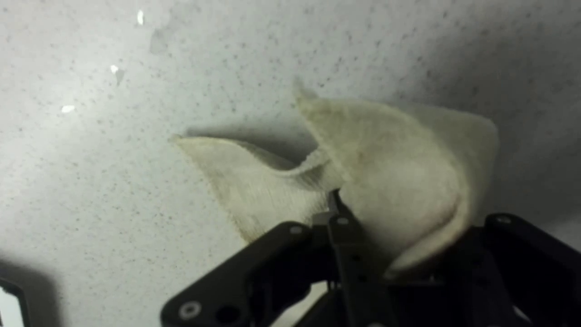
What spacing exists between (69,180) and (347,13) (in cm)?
18.2

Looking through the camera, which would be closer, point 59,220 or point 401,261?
point 401,261

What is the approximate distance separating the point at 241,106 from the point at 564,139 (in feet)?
0.47

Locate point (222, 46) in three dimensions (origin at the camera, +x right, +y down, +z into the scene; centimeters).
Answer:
(-3.1, -5.2, 14.8)

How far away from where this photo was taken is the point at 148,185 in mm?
191

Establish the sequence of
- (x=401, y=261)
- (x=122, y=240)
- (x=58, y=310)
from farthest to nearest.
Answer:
1. (x=58, y=310)
2. (x=122, y=240)
3. (x=401, y=261)

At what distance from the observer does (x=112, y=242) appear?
218mm

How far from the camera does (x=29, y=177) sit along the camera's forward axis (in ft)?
0.67

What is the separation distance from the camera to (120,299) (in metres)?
0.25

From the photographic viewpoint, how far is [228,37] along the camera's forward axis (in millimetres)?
146

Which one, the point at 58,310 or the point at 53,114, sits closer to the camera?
the point at 53,114

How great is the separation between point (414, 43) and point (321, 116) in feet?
0.16

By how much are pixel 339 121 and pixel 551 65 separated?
0.279 feet

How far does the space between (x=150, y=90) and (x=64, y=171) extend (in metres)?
0.08

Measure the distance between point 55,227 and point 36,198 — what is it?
0.076 feet

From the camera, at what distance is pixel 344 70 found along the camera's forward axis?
0.14 metres

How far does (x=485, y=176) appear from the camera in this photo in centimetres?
12.6

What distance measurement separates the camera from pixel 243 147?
0.543ft

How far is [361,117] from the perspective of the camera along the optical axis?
0.463ft

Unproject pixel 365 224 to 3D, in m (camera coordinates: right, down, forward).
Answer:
(0.030, 0.025, 0.136)

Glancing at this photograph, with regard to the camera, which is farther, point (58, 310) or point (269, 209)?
point (58, 310)

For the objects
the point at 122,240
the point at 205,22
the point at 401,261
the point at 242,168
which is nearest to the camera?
the point at 401,261

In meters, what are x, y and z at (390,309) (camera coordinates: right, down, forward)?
(0.022, 0.033, 0.076)
